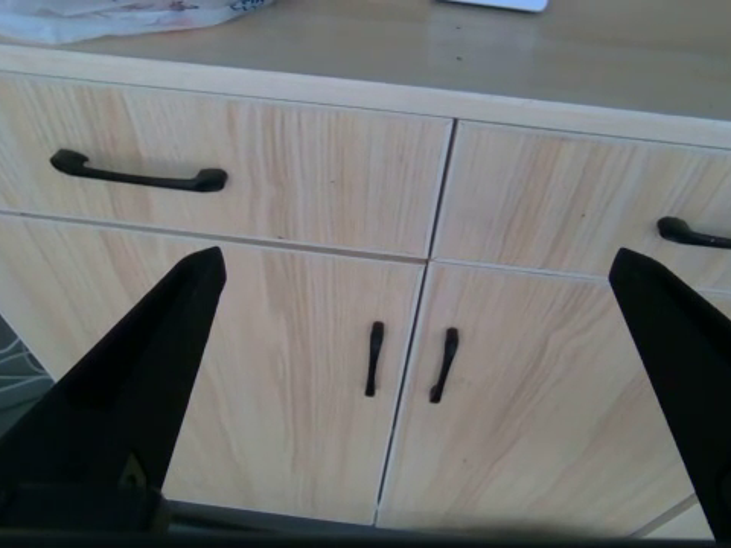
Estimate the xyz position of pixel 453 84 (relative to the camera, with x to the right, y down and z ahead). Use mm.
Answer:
(54, -115, 307)

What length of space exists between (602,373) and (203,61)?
0.448 m

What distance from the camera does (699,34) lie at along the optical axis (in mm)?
377

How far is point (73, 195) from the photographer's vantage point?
40.2 cm

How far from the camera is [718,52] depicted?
35.6 cm

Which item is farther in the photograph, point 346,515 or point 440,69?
point 346,515

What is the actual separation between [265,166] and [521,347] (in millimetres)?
290

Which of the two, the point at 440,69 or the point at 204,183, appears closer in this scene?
the point at 440,69

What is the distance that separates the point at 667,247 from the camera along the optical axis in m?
0.370

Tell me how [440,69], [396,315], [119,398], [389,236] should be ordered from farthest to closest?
[396,315], [389,236], [440,69], [119,398]

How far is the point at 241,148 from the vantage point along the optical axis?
34.8 cm

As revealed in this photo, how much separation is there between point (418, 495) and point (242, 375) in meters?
0.385

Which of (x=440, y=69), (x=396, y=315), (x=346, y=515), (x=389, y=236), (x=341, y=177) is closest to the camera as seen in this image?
(x=440, y=69)

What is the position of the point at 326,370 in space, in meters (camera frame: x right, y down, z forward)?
(-0.040, 0.105, 0.544)

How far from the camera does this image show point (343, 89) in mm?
308

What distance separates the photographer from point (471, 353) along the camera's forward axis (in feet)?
1.614

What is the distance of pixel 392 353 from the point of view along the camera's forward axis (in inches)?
19.91

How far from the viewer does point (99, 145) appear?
363mm

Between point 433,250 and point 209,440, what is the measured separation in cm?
50.1

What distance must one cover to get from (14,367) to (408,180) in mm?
1269

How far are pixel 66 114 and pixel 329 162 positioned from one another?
0.179m

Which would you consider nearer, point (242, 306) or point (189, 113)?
point (189, 113)

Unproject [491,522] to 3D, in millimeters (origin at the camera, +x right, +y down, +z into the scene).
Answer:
(217, 428, 851)
